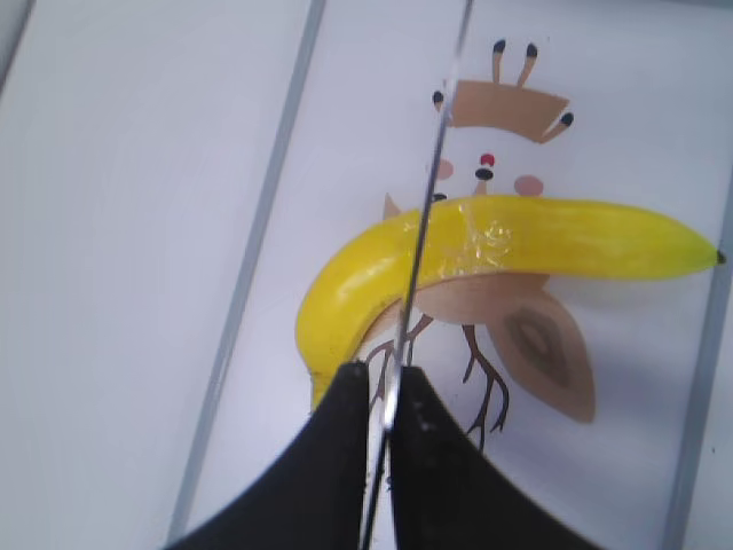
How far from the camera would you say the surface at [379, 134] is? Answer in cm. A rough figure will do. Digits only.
28
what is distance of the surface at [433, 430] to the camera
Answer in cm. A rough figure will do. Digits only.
9
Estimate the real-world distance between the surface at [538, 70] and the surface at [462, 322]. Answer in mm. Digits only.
129
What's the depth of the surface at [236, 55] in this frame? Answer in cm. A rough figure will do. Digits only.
31
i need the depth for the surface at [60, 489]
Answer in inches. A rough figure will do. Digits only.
11
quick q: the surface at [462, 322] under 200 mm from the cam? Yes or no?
No.
